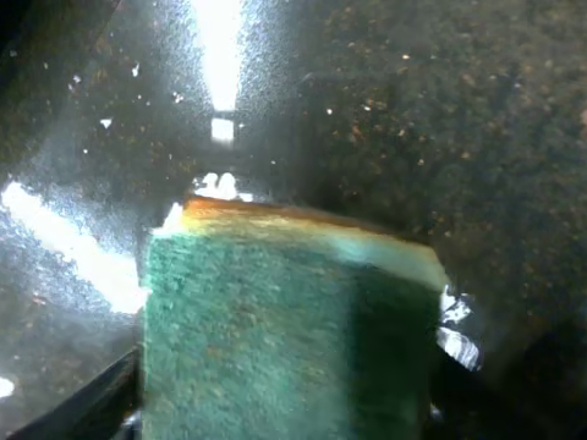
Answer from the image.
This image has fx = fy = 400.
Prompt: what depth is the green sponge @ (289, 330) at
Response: Around 73 mm.

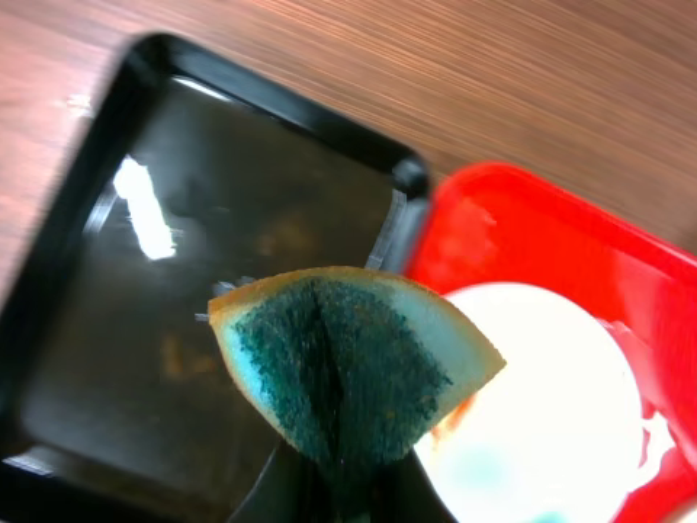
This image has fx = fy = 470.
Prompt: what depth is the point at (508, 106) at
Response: Around 323 mm.

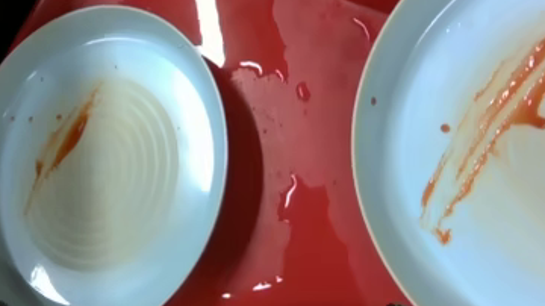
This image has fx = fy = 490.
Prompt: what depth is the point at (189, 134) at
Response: Around 250 mm.

